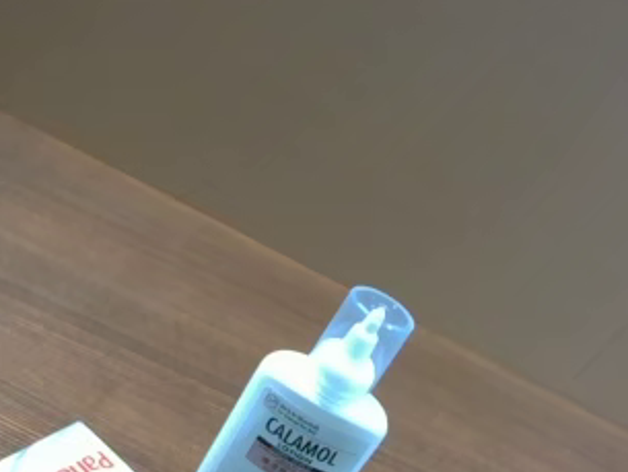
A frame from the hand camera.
The point at <171, 262> is at a depth of 20.4 in.
A straight line from the point at <579, 326> to the point at <235, 62> would be 15.2 in long.
From the lens, the point at <157, 376> is about 15.4 in away.
Comparing how far the point at <36, 310> and the point at <250, 87> are from the camera, the farther is the point at <250, 87>.
The straight-line distance between the point at <157, 376> and the point at <36, 310> is 3.3 in.
Taking depth into account, the point at <171, 262> and the point at <250, 87> are 6.7 in apart.
Seen from the camera, the point at <373, 124> lies at a depth of 23.0 in.
